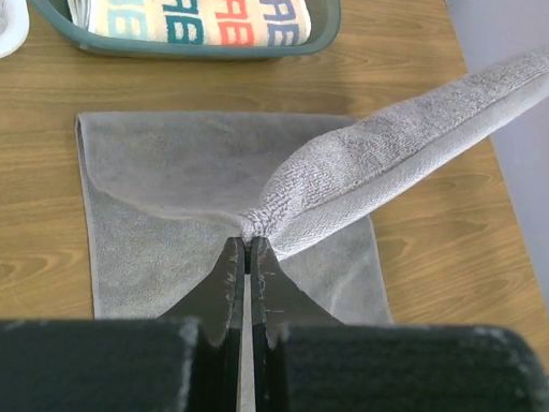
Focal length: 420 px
Can you tell me which is farther away, the spot at (345,249) or the spot at (27,337)? Answer in a sentence.
=> The spot at (345,249) is farther.
How far are the spot at (94,171) and the spot at (109,214) from each other? In m, please. Tell me briefly.
=> Around 0.046 meters.
The spot at (207,71) — depth? In m, please. Answer in a sentence.
=> Its depth is about 0.496 meters.
What's the distance from my viewpoint to the spot at (440,145)? In m, please. Tell me briefly.
=> Maybe 0.198 meters.
